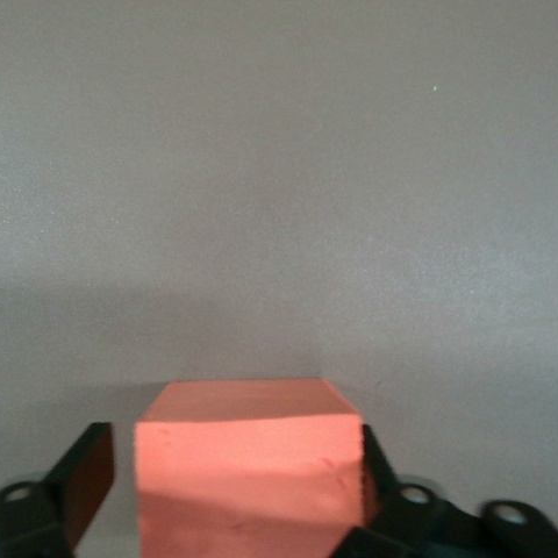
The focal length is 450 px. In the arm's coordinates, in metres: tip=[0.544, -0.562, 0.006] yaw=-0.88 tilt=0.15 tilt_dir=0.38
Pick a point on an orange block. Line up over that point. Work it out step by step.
Orange block: at (248, 476)
Where the gripper would land: (229, 454)
Offset right in the image ~ 0.006 m
Offset up in the image ~ 0.011 m (as if seen from straight overhead; perspective puts the point's pixel below the landing spot)
Image right, in the arm's axes = (cos(yaw), sin(yaw)) = (cos(-0.88), sin(-0.88)) = (0.637, -0.771)
Image up, in the arm's axes = (-sin(yaw), cos(yaw)) = (0.771, 0.637)
Move = offset right * image right + offset up * image up = 0.006 * (0.637, -0.771) + 0.011 * (0.771, 0.637) = (0.012, 0.002) m
Goal = tip + move = (0.544, -0.562) + (0.012, 0.002) = (0.556, -0.560) m
Distance to move = sqrt(0.012**2 + 0.002**2) = 0.012 m
Lined up already (within 0.02 m)? 0.012 < 0.02, so yes
